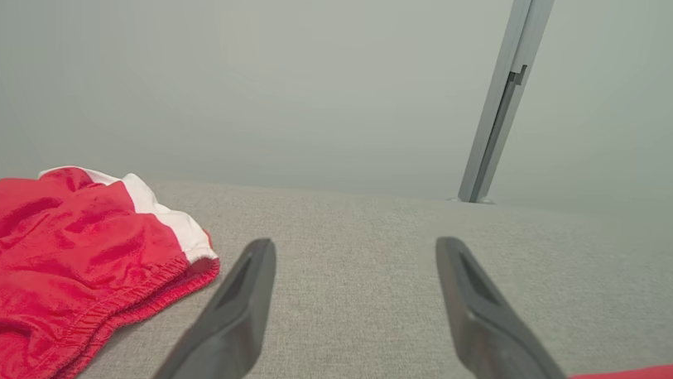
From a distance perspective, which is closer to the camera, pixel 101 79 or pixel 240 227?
pixel 240 227

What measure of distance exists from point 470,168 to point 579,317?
510 mm

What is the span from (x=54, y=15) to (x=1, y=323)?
1.872 ft

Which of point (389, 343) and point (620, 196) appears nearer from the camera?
point (389, 343)

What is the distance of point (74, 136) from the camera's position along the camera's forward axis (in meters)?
0.708

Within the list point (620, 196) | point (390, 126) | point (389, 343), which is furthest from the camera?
point (620, 196)

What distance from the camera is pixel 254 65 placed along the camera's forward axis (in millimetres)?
672

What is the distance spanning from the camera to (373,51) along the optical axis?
0.670 meters

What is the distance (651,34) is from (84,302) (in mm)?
887

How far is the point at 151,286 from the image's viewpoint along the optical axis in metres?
0.261

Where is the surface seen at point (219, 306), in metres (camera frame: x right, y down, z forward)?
(-0.023, 0.023, 0.081)

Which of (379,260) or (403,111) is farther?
(403,111)

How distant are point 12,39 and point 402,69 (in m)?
0.597

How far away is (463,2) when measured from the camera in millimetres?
644

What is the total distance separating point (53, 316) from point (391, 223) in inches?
10.93

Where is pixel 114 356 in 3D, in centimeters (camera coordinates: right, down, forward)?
(-12.5, 9.4, 22.8)

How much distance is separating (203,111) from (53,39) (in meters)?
0.233

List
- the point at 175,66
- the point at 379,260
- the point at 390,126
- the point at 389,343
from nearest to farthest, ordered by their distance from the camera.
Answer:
the point at 389,343, the point at 379,260, the point at 175,66, the point at 390,126

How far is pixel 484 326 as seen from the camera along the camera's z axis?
0.072m

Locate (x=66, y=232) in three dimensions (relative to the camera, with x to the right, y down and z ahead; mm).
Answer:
(-197, 31, 304)

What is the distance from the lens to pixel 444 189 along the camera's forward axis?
786 mm

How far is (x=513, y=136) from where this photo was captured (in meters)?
0.755

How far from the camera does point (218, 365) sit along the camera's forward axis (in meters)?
0.069
